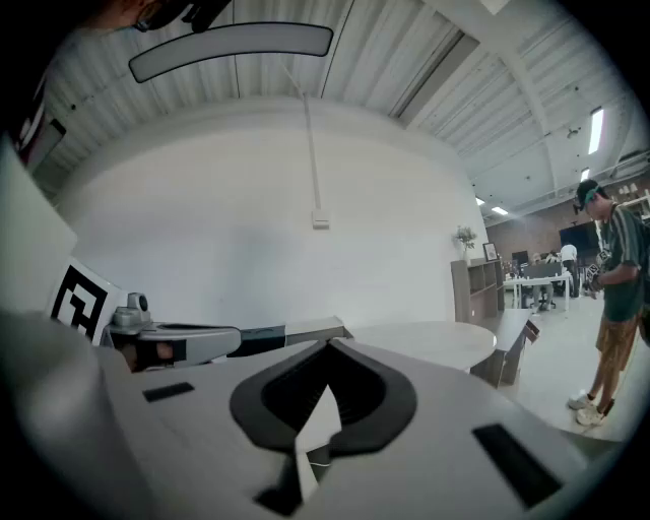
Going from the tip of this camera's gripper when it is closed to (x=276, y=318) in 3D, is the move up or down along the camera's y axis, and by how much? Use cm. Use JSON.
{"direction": "down", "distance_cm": 18.2}

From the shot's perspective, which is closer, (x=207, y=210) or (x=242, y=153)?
(x=207, y=210)

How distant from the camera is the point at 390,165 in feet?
2.871

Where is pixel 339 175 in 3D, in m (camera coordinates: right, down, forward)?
(0.080, -0.473, 0.764)

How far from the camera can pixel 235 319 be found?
1.820ft

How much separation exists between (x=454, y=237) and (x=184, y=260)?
5.422 feet

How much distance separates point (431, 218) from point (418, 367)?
113.4cm

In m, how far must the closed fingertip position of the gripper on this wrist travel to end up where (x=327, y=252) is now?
0.595

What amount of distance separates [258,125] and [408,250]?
1.158 metres

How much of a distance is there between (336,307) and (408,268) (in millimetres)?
469

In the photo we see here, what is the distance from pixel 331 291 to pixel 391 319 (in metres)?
0.363

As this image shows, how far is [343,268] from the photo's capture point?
70.3 cm

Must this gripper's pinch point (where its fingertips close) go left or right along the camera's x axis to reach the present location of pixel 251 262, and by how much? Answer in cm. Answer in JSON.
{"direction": "left", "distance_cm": 30.1}

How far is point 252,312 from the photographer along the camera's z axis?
57.8 cm

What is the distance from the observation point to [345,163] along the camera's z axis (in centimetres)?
78.5

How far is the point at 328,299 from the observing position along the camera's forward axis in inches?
26.29

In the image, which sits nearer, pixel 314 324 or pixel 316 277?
pixel 314 324

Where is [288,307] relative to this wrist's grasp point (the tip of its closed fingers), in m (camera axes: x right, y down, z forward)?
(-0.145, 0.138, 0.514)

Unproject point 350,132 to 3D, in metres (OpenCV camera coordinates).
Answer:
(0.174, -0.870, 0.838)

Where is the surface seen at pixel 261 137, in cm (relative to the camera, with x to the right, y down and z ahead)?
(-35.6, -69.9, 68.1)

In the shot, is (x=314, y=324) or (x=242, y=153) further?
(x=242, y=153)

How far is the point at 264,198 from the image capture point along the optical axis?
2.129 feet

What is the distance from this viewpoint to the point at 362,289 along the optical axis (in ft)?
2.339

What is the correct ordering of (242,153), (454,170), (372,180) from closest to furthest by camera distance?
(242,153), (372,180), (454,170)

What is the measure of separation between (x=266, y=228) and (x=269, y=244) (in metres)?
0.075

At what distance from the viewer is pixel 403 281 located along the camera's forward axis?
0.779m

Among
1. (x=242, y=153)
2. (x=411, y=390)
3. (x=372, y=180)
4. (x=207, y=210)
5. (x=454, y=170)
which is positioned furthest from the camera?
(x=454, y=170)
